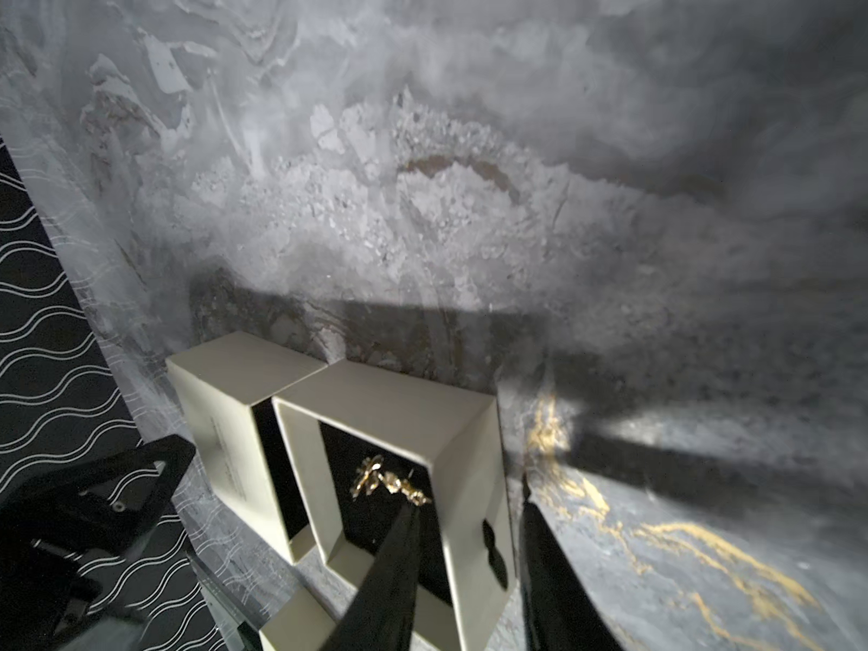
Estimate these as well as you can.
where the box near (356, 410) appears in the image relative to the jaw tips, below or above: Above
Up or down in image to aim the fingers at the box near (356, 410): Up
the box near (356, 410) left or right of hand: Left
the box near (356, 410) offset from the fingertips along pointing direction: 26 millimeters
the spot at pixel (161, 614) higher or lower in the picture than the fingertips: Lower
